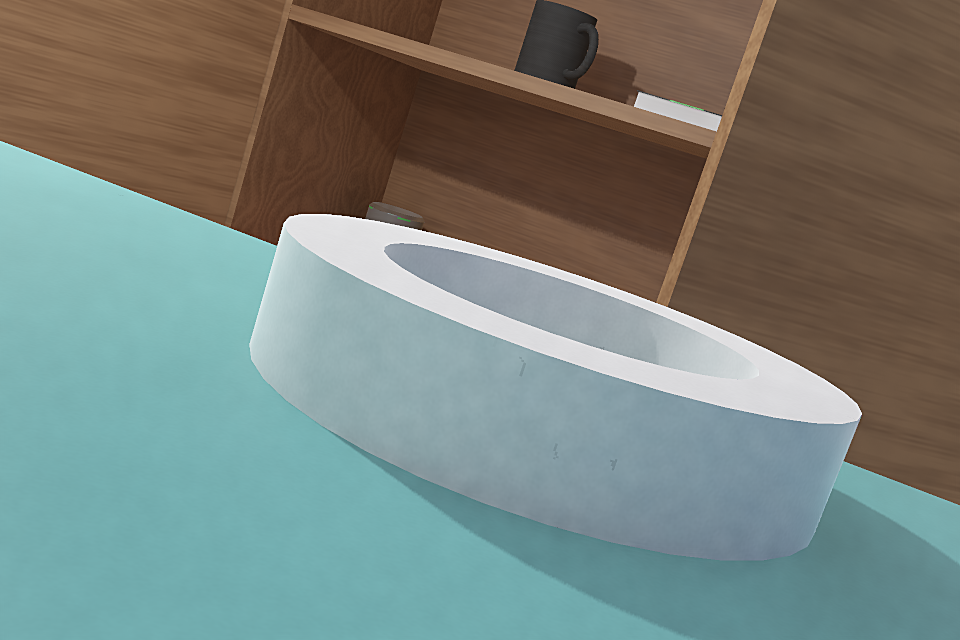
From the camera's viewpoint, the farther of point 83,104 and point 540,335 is point 83,104.
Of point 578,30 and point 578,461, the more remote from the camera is point 578,30.
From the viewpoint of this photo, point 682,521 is 0.16 m away.
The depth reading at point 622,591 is 0.14 m.
